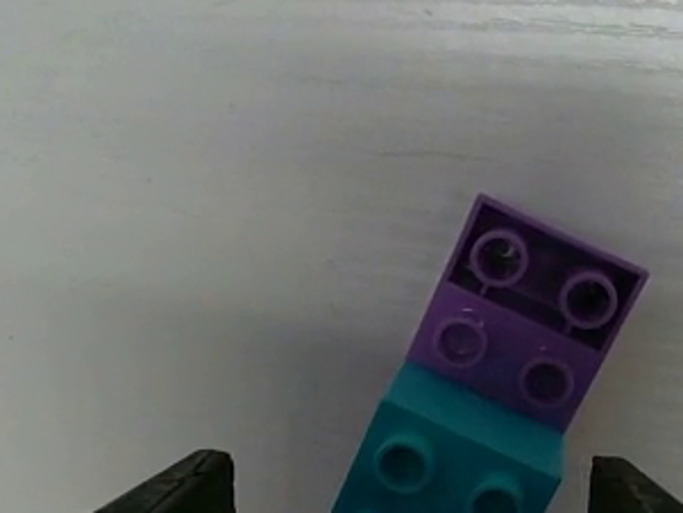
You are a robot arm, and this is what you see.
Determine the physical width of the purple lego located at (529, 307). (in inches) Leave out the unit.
1.2
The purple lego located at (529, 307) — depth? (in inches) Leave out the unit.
6.0
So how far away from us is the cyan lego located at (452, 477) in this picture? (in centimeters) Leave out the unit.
14.0
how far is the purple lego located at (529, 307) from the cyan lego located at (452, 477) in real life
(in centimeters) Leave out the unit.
3.2
